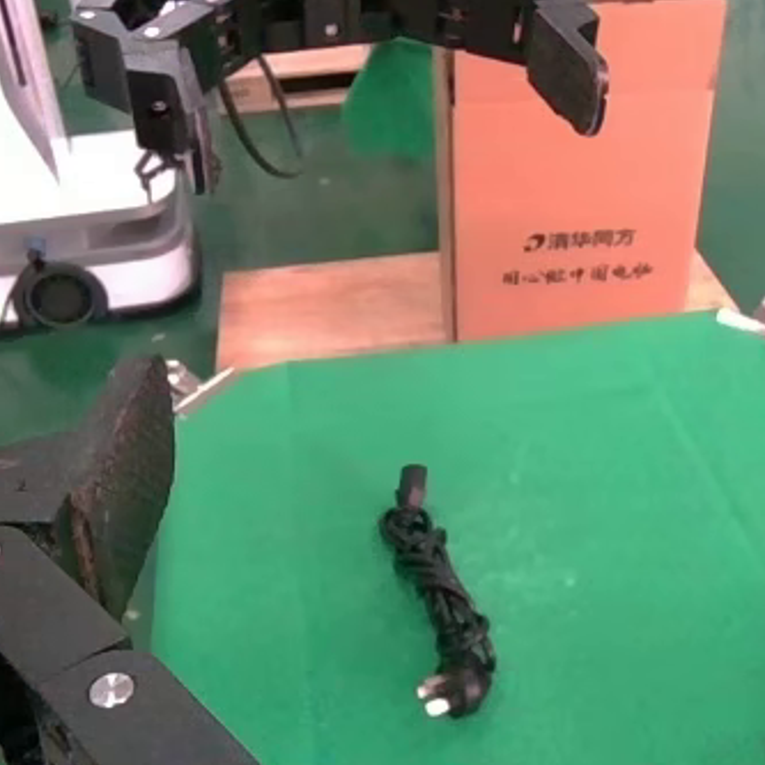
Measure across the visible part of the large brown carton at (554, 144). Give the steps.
Real size: about 39.5 cm
Opposite edges: (443, 147), (705, 140)
Size in pixels = sqrt((705 - 443)^2 + (147 - 140)^2) = 262 px
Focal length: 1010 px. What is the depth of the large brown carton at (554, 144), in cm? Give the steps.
Distance = focal length * real size / size in pixels = 1010 * 39.5 / 262 = 152.3 cm
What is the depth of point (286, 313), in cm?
223.4
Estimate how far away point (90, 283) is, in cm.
221.8
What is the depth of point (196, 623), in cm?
70.8
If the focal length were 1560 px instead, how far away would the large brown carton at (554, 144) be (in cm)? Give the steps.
Distance = focal length * real size / size in pixels = 1560 * 39.5 / 262 = 235.2 cm
